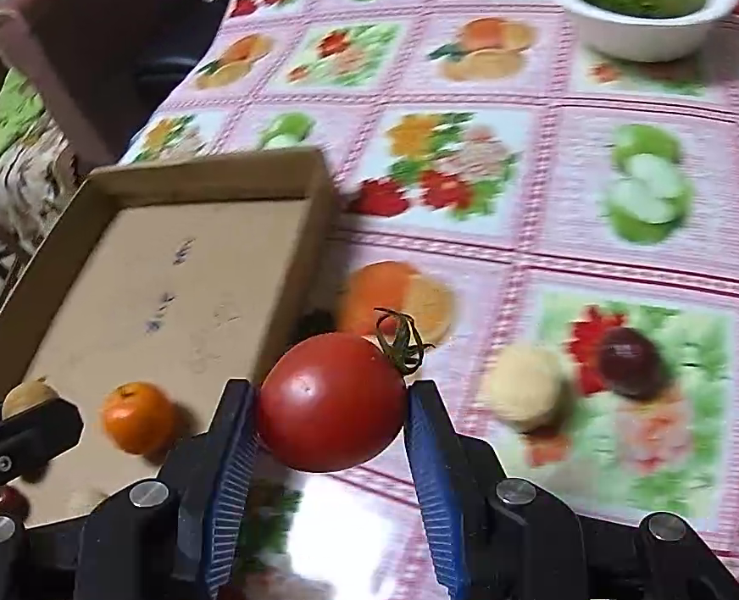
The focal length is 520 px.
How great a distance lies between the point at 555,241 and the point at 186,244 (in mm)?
222

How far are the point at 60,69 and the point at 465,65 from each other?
3.877 ft

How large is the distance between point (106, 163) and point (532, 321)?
143.2 cm

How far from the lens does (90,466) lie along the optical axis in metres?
0.24

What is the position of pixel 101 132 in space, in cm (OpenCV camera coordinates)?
(-73.2, -45.2, 124.1)

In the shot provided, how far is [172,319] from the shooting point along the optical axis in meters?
0.28

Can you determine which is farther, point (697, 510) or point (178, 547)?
point (697, 510)

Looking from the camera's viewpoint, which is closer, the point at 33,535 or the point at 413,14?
the point at 33,535

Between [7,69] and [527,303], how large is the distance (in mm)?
3550

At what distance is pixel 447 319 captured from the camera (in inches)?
9.48

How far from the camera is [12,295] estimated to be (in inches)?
11.59

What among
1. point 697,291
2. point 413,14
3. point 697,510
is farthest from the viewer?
point 413,14

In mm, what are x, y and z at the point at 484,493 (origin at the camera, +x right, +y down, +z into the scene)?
(20, 33, 84)

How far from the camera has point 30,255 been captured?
1733mm

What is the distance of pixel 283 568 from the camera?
0.19 meters

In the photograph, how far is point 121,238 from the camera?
348mm

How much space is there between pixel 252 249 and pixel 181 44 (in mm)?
1223

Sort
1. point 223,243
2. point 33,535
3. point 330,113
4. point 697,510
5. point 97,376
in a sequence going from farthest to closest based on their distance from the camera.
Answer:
point 330,113 > point 223,243 > point 97,376 > point 697,510 > point 33,535

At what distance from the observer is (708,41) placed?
0.932 ft

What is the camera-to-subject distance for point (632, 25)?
0.807 ft

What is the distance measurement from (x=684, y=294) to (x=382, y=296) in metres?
0.15

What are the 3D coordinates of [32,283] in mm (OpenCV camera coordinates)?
(-233, -8, 309)

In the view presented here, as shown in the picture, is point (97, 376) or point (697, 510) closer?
point (697, 510)
